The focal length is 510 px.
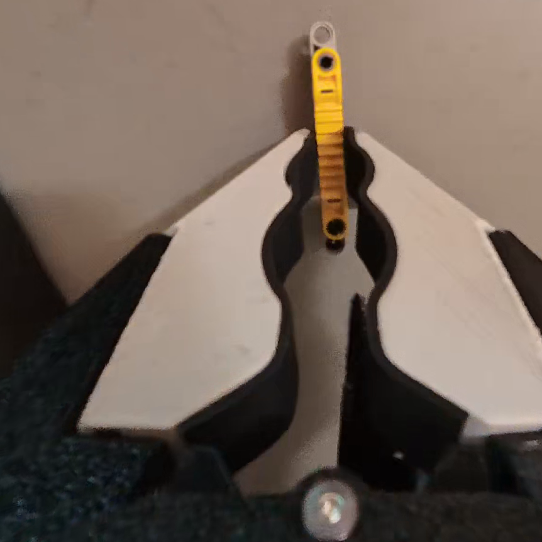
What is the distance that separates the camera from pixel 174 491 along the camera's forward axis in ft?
0.211

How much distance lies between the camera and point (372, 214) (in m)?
0.098

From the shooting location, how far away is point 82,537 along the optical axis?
0.058m

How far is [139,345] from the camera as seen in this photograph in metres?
0.080

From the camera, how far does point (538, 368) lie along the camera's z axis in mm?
69

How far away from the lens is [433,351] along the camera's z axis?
7.3cm
